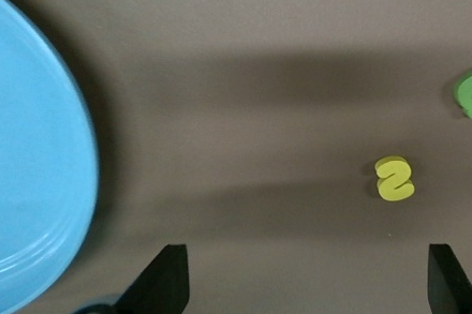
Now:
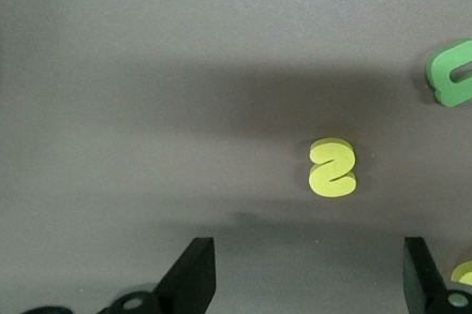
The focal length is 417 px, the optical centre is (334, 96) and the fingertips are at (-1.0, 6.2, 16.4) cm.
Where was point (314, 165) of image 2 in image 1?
[380, 179]
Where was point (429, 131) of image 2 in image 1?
[462, 139]
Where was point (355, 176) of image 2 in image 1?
[413, 182]
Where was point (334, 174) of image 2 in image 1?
[396, 183]
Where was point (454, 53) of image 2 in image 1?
out of view
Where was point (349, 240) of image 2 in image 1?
[414, 230]
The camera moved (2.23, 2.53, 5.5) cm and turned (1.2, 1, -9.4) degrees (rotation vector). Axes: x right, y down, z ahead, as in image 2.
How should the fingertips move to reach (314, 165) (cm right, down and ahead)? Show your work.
In image 1: (380, 179)
Lens distortion: small
Corrected for the turn = (380, 179) rotated by (-1.2, -1, 9.4) degrees = (358, 194)
Parallax in x = 358 - 314 = 44 px
Pixels from centre = 358 - 334 = 24 px
Depth = (focal length * move right - pixels from centre * move ahead) / parallax = (417 * 2.23 - 24 * 5.5) / 44 = (929.91 - 132) / 44 = 797.91 / 44 = 18.1 cm
Right of the camera = (x - centre x) * depth / focal length = (314 - 334) * 18.1 / 417 = -0.9 cm
Down from the camera = (y - centre y) * depth / focal length = (165 - 96) * 18.1 / 417 = 3.0 cm
Offset = (right, down, depth) - fingertips = (-0.9, 3.0, 18.1) - (-1.0, 6.2, 16.4) = (0.1, -3.2, 1.7) cm
If I closed now, would that point be between the fingertips? no
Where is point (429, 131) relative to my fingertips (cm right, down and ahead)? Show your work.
In image 1: (462, 139)
Lens distortion: small
Corrected for the turn = (462, 139) rotated by (-1.2, -1, 9.4) degrees = (445, 167)
Parallax in y = 167 - 131 = 36 px
Pixels from centre = 167 - 96 = 71 px
Depth = (focal length * move down - pixels from centre * move ahead) / parallax = (417 * 2.53 - 71 * 5.5) / 36 = (1055.01 - 390.5) / 36 = 664.51 / 36 = 18.5 cm
Right of the camera = (x - centre x) * depth / focal length = (429 - 334) * 18.5 / 417 = 4.2 cm
Down from the camera = (y - centre y) * depth / focal length = (131 - 96) * 18.5 / 417 = 1.6 cm
Offset = (right, down, depth) - fingertips = (4.2, 1.6, 18.5) - (-1.0, 6.2, 16.4) = (5.2, -4.6, 2.1) cm
If I closed now, would that point be between the fingertips? no
